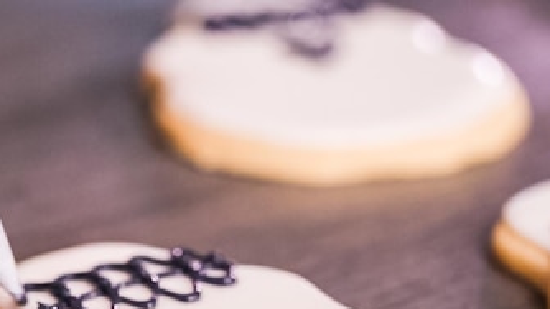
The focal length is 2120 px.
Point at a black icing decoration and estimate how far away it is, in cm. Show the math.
Pixel: (129, 286)
Opposite edges: (38, 308), (233, 263)
Size in pixels = sqrt((233 - 38)^2 + (308 - 263)^2) = 200 px
Physical size ≈ 3.5 cm
Distance = focal length * physical size / size in pixels = 2120 * 3.5 / 200 = 37.1 cm
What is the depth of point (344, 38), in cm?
49.0
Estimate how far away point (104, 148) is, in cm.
45.8
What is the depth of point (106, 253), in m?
0.390
